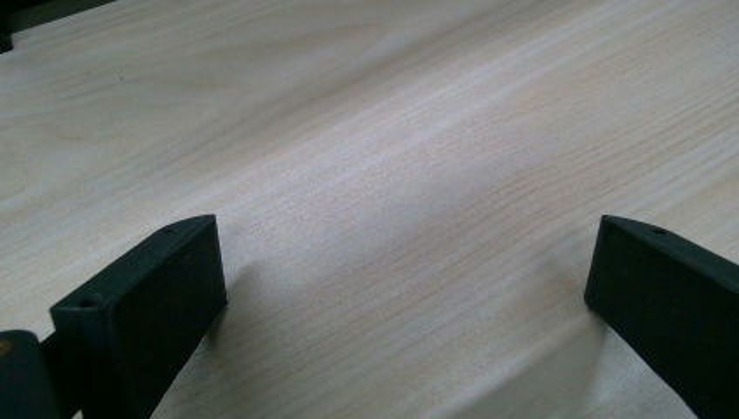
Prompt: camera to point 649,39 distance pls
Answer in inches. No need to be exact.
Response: ~7 inches

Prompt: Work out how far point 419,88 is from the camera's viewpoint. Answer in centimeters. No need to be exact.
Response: ~17 centimeters

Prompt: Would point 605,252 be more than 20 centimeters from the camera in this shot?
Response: Nope

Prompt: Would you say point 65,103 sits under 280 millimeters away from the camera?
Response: Yep

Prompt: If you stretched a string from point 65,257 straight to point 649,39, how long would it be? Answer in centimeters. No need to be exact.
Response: ~27 centimeters

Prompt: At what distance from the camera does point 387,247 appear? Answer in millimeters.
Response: ~134 millimeters

